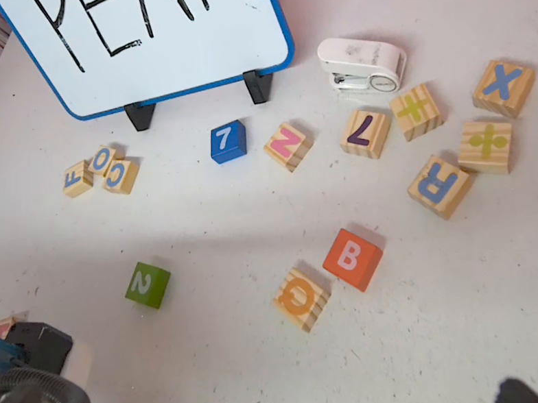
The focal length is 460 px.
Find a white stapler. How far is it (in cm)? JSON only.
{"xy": [366, 66], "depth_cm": 36.4}
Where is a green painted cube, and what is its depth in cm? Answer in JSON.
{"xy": [147, 288], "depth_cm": 39.6}
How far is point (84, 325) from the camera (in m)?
0.43
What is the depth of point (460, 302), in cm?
29.0
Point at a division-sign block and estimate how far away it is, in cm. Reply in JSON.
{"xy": [289, 146], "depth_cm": 39.2}
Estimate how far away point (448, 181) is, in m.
0.31
